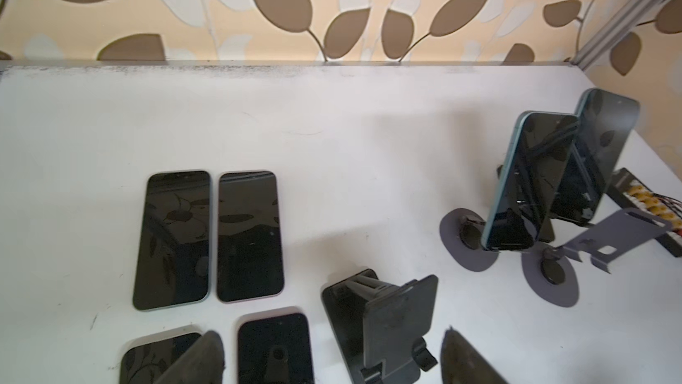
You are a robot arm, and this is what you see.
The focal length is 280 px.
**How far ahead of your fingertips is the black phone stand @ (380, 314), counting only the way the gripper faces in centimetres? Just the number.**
8.0

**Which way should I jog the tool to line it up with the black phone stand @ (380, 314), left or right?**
right

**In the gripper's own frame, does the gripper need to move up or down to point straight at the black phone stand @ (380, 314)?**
down

